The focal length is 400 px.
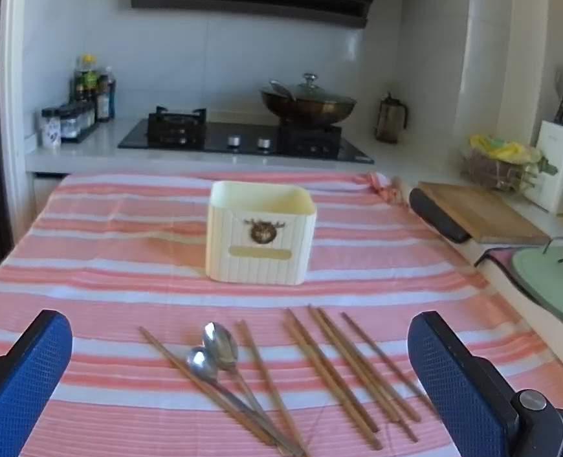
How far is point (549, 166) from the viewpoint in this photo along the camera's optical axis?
95.6 centimetres

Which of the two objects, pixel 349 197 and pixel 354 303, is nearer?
pixel 354 303

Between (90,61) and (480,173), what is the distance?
1353mm

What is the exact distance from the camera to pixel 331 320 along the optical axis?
0.55 meters

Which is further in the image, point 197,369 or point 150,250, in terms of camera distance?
point 150,250

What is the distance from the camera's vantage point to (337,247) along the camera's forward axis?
76.4 cm

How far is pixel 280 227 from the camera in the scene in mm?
581

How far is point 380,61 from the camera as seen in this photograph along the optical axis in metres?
1.51

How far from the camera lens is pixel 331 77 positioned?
1.51 meters

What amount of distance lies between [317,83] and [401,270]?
3.410ft

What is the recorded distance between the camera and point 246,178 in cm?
98.7

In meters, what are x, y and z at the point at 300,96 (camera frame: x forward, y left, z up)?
(1.137, -0.061, 0.387)

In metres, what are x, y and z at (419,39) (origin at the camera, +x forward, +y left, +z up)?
(1.314, -0.534, 0.689)

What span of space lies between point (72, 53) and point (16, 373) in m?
1.42

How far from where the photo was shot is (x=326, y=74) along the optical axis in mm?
1502

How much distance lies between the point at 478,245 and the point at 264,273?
1.389 ft
